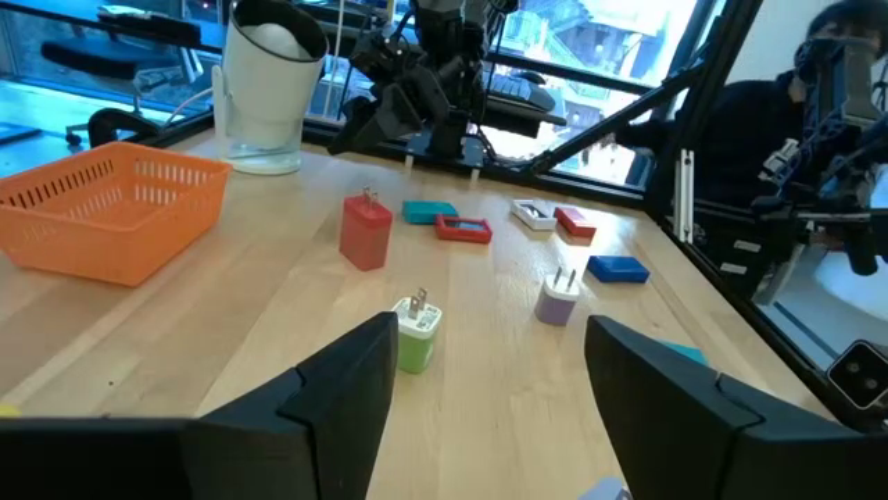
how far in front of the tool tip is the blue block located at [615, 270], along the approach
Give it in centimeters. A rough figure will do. 37 centimeters
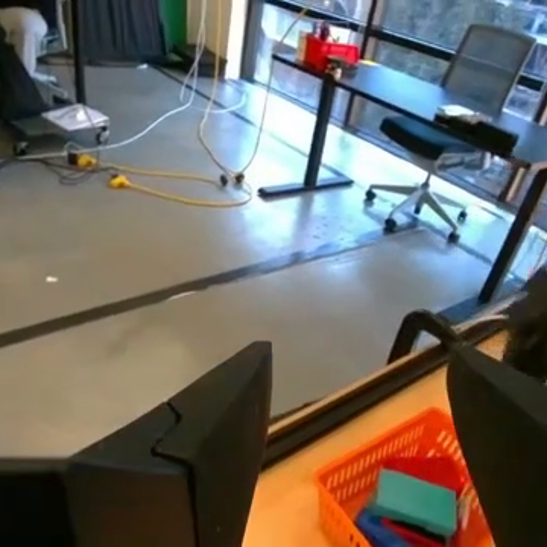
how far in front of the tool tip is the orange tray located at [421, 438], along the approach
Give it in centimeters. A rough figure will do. 29 centimeters
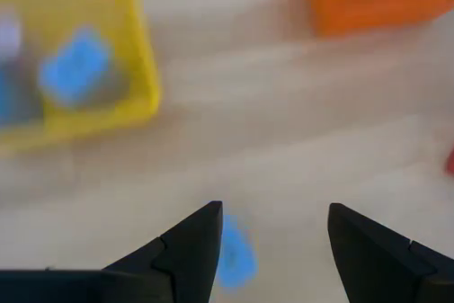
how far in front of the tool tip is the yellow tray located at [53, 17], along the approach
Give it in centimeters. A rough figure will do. 18 centimeters
